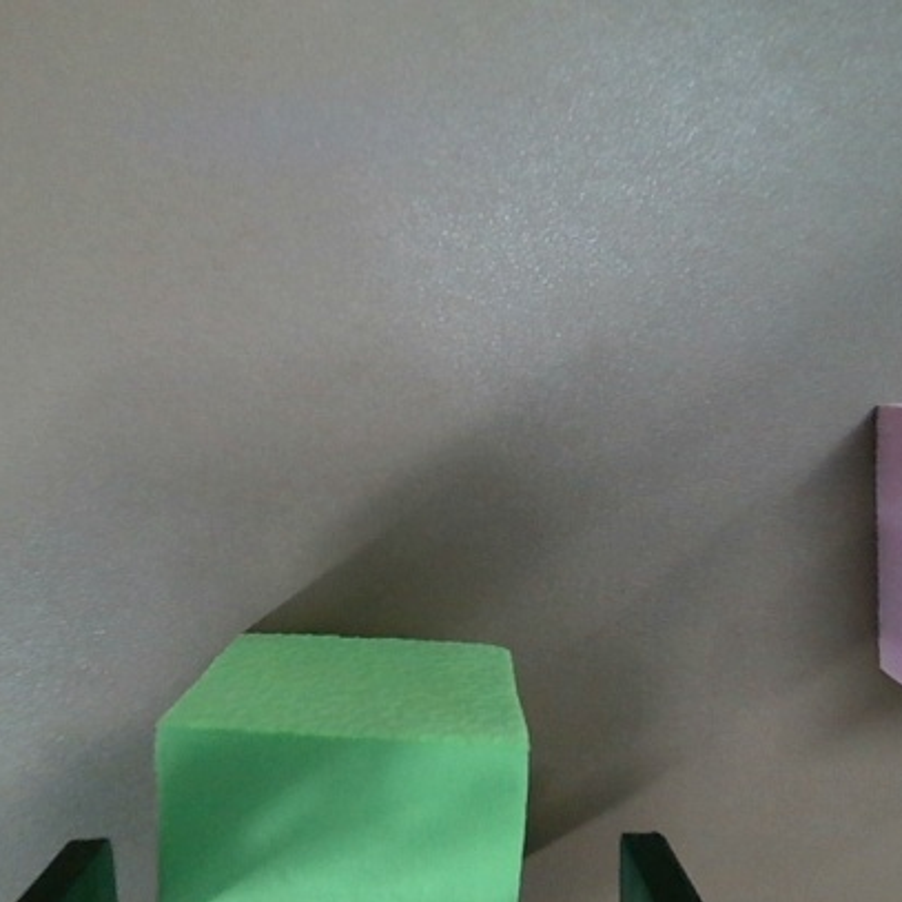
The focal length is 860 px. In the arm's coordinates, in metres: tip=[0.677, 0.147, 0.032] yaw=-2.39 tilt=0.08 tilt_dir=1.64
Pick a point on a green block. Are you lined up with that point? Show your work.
Green block: at (344, 776)
Going straight down, the gripper lands at: (369, 847)
Gap right in the image: about -0.001 m
Gap up in the image: about 0.025 m
Image right, in the arm's axes = (cos(yaw), sin(yaw)) = (cos(-2.39), sin(-2.39)) = (-0.731, -0.683)
Image up, in the arm's axes = (-sin(yaw), cos(yaw)) = (0.683, -0.731)
Move = gap right * image right + gap up * image up = -0.001 * (-0.731, -0.683) + 0.025 * (0.683, -0.731) = (0.018, -0.018) m
Target = tip + move = (0.677, 0.147) + (0.018, -0.018) = (0.695, 0.129) m
Distance to move = sqrt(0.018^2 + (-0.018)^2) = 0.025 m
Lined up (within 0.02 m)? 0.025 >= 0.02, so no
